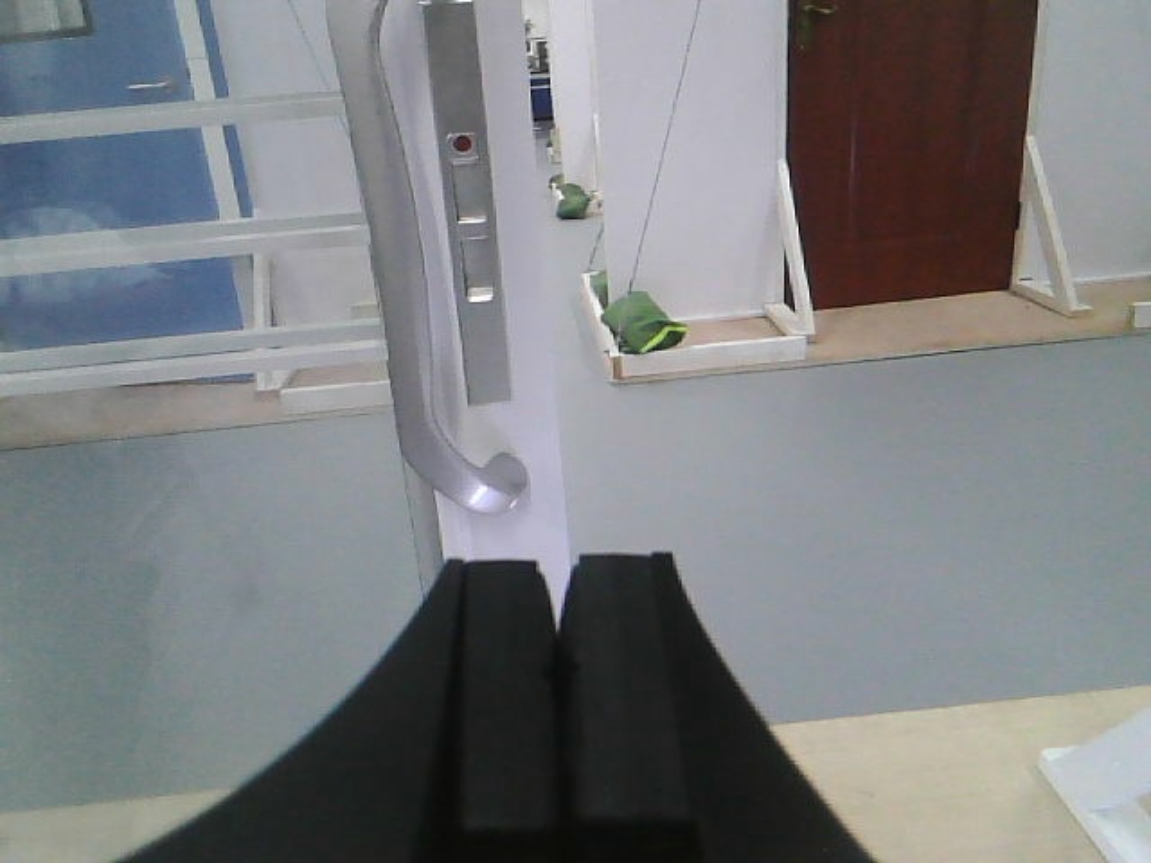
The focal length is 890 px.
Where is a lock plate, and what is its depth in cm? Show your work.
Pixel: (472, 198)
Opposite edges: (447, 203), (492, 199)
Size in the image = sqrt((492 - 447)^2 + (203 - 199)^2) = 45 px
True size ≈ 2.5 cm
Distance = focal length * true size / size in the image = 890 * 2.5 / 45 = 49.4 cm
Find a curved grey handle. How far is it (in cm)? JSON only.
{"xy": [418, 270], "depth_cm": 45.5}
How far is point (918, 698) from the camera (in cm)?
143.8
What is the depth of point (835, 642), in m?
1.595
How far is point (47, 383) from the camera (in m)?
0.545
